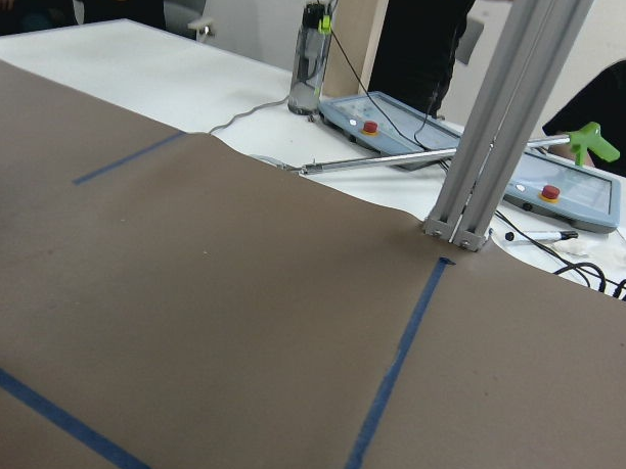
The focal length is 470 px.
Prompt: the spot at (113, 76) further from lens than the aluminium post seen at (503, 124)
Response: yes

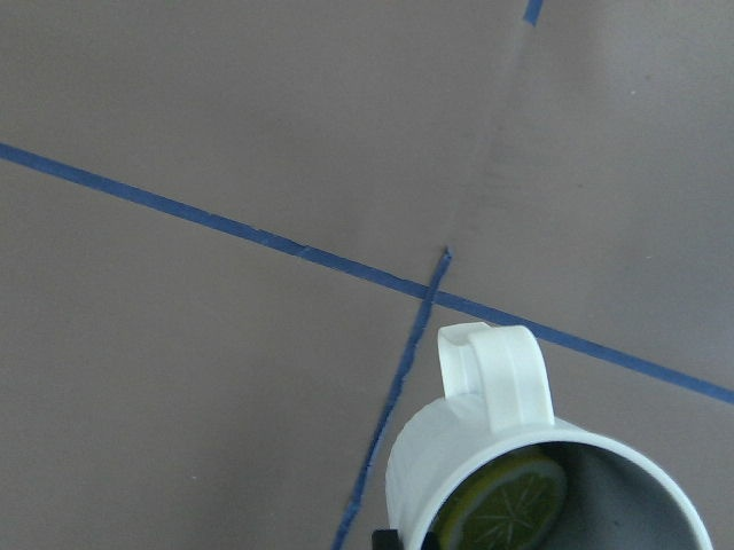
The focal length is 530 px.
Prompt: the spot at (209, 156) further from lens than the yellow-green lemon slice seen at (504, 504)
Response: yes

